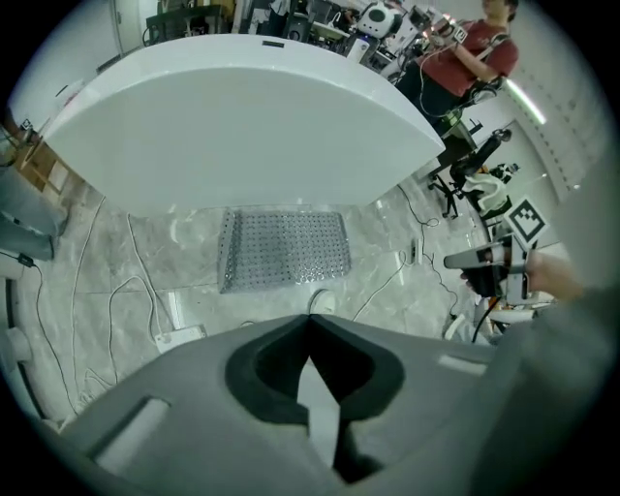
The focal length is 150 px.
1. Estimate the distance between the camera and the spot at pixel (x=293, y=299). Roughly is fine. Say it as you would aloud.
six hundred twenty-six millimetres
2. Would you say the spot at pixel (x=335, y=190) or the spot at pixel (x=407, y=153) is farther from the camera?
the spot at pixel (x=335, y=190)
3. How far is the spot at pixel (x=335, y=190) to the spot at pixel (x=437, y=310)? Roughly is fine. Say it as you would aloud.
one thousand three hundred sixteen millimetres
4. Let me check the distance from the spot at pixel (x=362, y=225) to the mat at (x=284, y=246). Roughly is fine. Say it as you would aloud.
five hundred eleven millimetres
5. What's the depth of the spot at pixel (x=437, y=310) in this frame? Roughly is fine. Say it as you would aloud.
nine hundred sixty-seven millimetres
